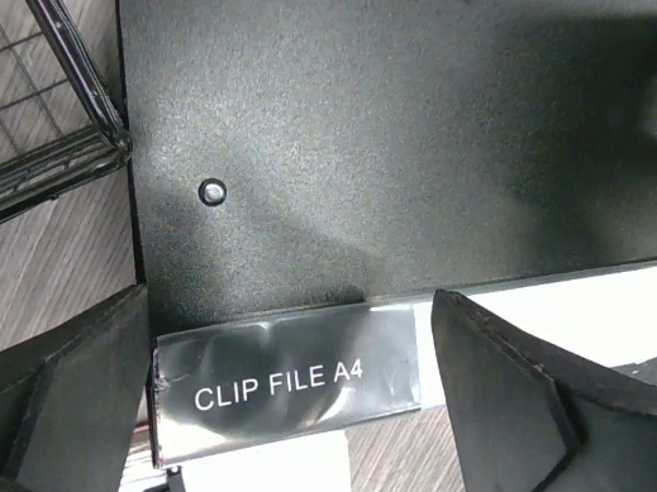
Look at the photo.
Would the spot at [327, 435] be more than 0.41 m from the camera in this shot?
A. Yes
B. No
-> B.
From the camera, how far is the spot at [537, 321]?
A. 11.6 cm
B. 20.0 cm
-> B.
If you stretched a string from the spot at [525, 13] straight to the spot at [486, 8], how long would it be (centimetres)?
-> 1.6 cm
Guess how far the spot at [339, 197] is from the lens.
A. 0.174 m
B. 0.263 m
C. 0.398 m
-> A.
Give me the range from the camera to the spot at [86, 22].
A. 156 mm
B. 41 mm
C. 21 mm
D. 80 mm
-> A.
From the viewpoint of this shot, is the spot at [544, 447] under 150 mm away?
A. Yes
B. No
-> A.
